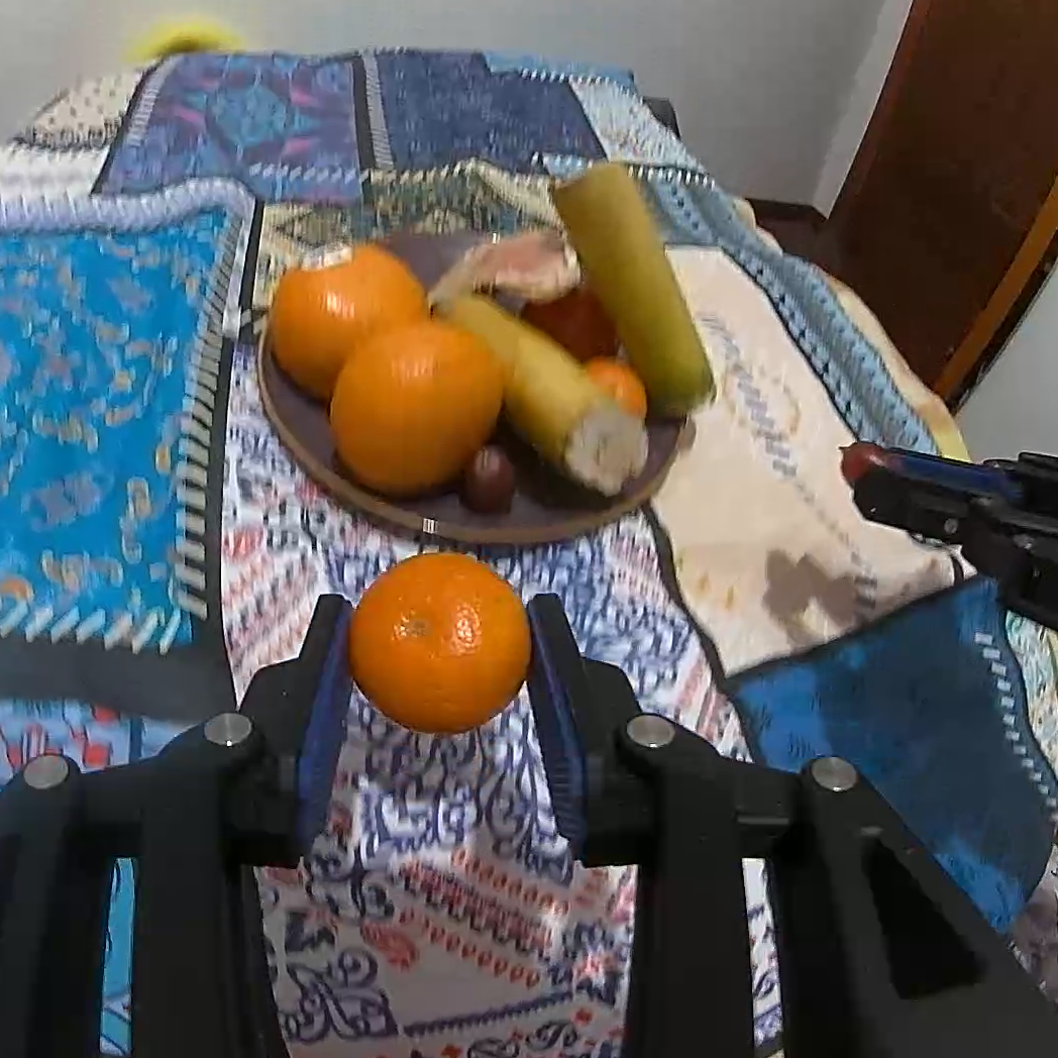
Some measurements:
Which of the two, the patchwork cloth at (12, 517) or the small round orange tangerine at (438, 644), is further from the camera?
The patchwork cloth.
Checking: how far is the brown fruit plate from my camera right now? Round it.
9 inches.
